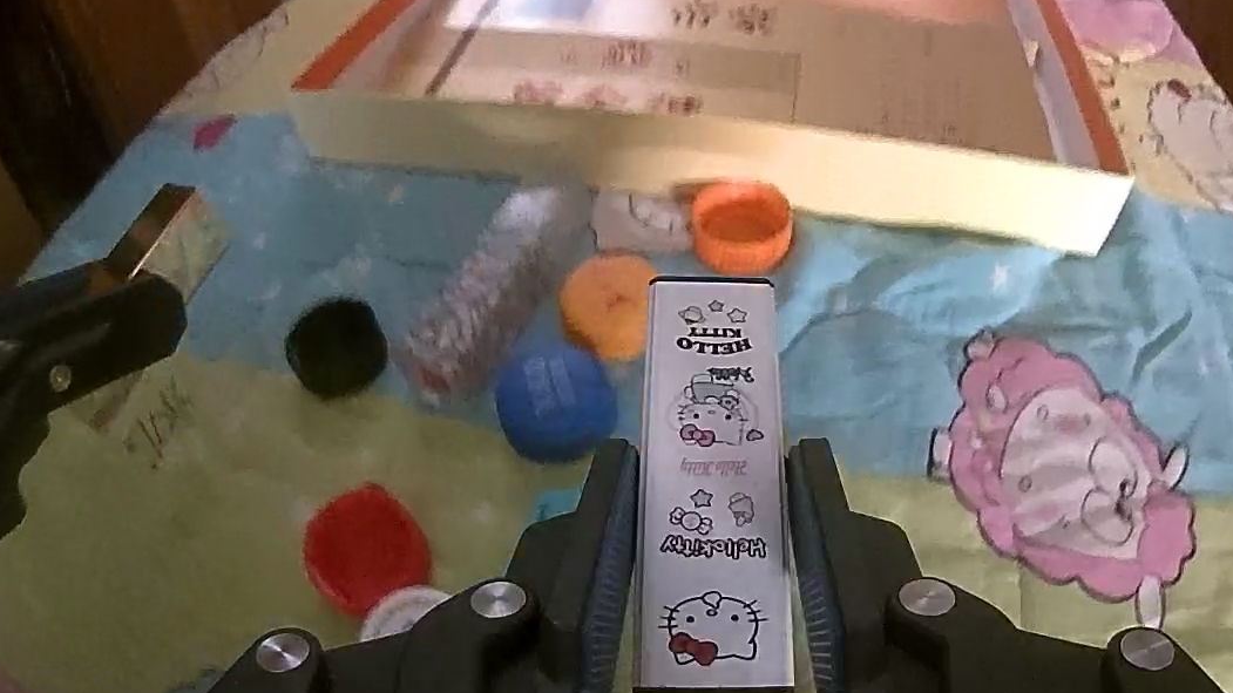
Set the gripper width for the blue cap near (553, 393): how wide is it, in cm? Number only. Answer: 2.9
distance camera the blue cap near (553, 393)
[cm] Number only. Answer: 17.0
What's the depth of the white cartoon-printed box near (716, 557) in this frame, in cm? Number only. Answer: 10.8
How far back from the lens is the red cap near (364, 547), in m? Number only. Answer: 0.146
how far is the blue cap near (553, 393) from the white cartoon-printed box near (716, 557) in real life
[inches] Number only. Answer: 3.0
